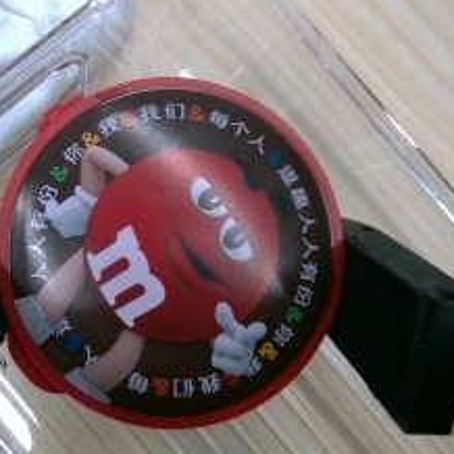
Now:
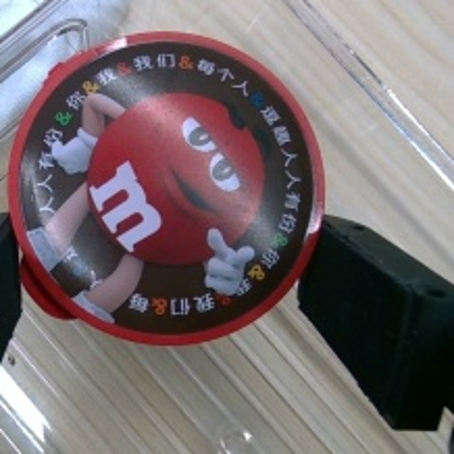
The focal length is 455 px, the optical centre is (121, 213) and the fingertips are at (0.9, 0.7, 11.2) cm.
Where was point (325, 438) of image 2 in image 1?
out of view
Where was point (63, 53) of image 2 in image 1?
[64, 83]
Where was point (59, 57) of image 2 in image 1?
[60, 88]
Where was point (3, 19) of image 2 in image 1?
out of view
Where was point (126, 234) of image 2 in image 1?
[125, 307]
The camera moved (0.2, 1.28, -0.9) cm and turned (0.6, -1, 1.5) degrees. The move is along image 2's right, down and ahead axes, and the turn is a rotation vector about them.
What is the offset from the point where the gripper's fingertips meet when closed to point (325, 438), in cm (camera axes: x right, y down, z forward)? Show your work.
Same point in image 1: out of view, so can't triangulate
Estimated depth ≈ 16.7 cm
Right of the camera = (x - centre x) × depth / focal length = (325 - 121) × 16.7 / 455 = 7.5 cm
Down from the camera = (y - centre y) × depth / focal length = (438 - 213) × 16.7 / 455 = 8.3 cm
Offset = (right, down, depth) - fingertips = (7.5, 8.3, 16.7) - (0.9, 0.7, 11.2) = (6.6, 7.6, 5.5) cm
Between the fingers? no
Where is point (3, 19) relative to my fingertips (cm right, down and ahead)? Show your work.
Same point in image 1: out of view, so can't triangulate
Estimated depth ≈ 15.1 cm
Right of the camera = (x - centre x) × depth / focal length = (3 - 121) × 15.1 / 455 = -3.9 cm
Down from the camera = (y - centre y) × depth / focal length = (19 - 213) × 15.1 / 455 = -6.4 cm
Offset = (right, down, depth) - fingertips = (-3.9, -6.4, 15.1) - (0.9, 0.7, 11.2) = (-4.8, -7.1, 3.9) cm
Between the fingers? no
